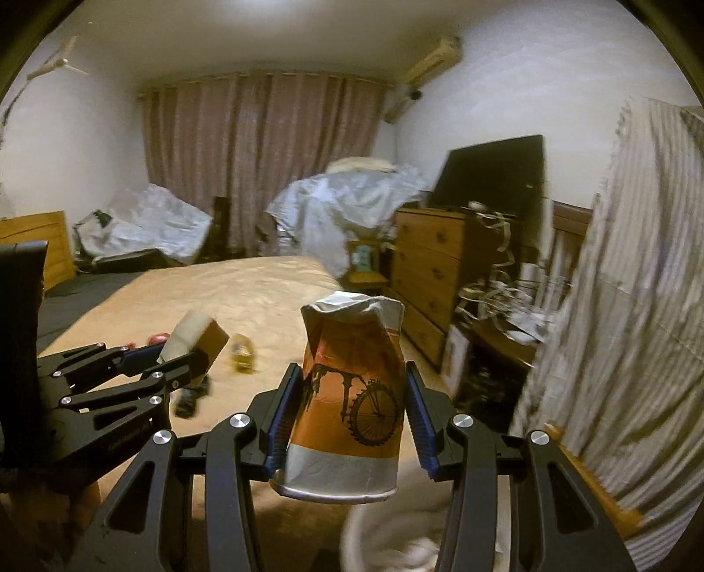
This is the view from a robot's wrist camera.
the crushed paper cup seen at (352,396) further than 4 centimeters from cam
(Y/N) Y
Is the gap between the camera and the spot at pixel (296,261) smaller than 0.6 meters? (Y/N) N
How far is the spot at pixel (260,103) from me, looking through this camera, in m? ~2.138 meters
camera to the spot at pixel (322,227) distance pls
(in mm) ~2089 millimeters
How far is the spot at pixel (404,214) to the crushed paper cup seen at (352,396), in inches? ~70.5 inches
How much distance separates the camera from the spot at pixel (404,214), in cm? ~174.3 centimeters
